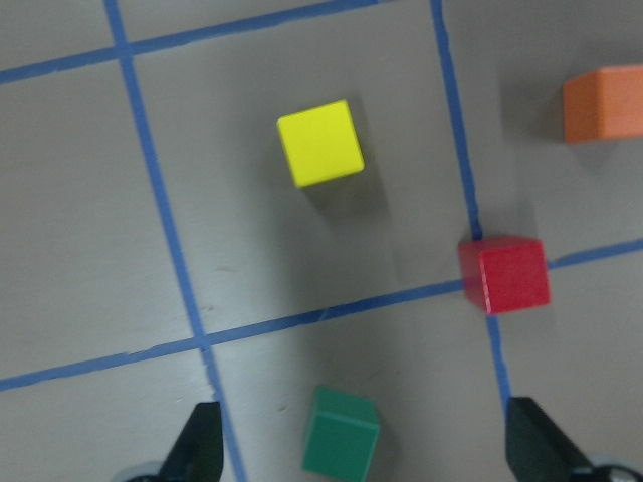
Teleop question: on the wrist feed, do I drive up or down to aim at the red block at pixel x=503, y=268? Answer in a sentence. In the wrist camera frame, the gripper points at the red block at pixel x=503, y=268 by going up.
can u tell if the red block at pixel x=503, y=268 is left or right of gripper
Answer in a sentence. For alignment with the red block at pixel x=503, y=268, the direction of travel is right.
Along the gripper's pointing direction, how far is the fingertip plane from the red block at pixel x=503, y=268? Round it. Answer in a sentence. The remaining forward travel before the fingers are even with the red block at pixel x=503, y=268 is 18 centimeters.
